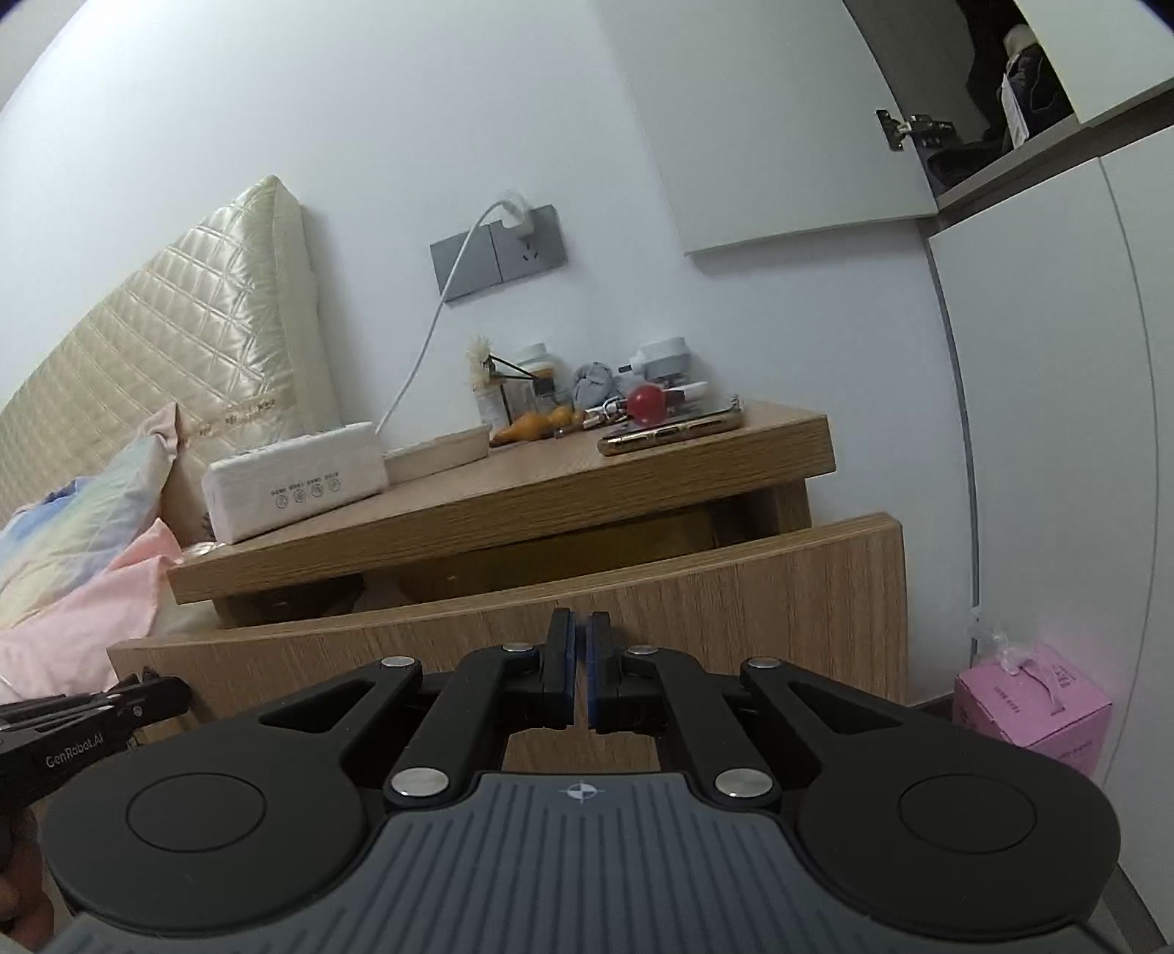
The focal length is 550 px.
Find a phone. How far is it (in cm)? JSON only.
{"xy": [625, 439], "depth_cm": 25.0}
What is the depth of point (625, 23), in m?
0.540
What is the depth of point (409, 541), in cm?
25.2
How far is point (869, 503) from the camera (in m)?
0.648
